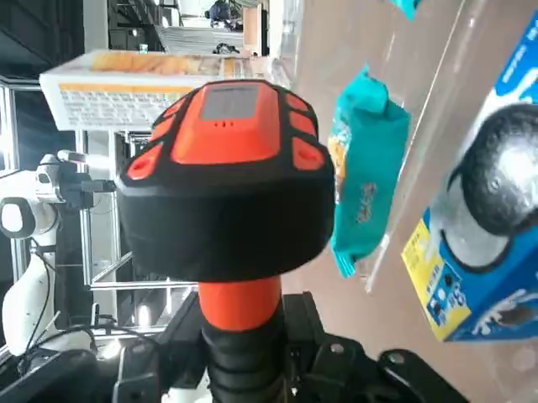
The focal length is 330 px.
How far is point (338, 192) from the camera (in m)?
0.192
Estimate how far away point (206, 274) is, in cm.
7.6
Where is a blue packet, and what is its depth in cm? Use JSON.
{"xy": [371, 125], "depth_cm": 17.0}
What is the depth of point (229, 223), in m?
0.072
